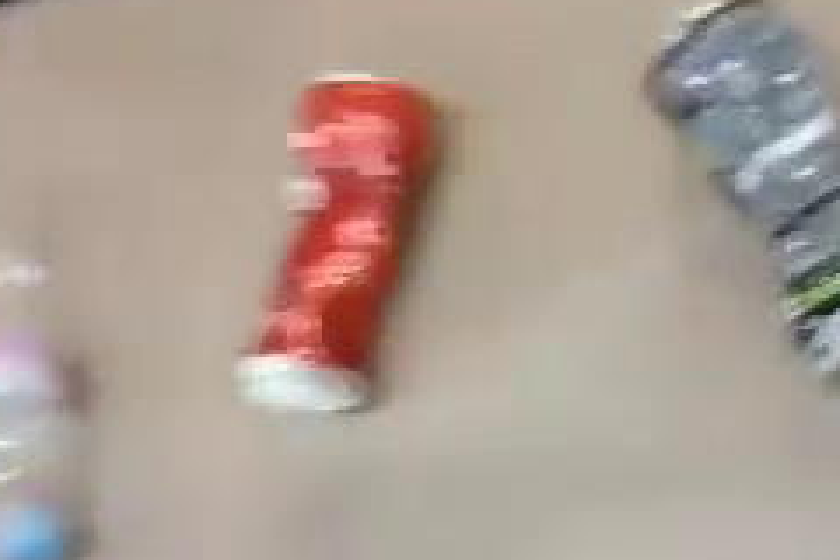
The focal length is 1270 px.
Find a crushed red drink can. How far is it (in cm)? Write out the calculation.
Position in the image: (365, 138)
Edge pixels: (302, 412), (379, 78)
Span in the image = sqrt((379 - 302)^2 + (412 - 78)^2) = 343 px
Actual span ≈ 13.1 cm
Distance from the camera = focal length * actual span / span in the image = 1270 * 13.1 / 343 = 48.5 cm
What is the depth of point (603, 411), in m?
0.455
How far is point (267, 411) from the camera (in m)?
0.518
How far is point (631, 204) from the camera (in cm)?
46.4
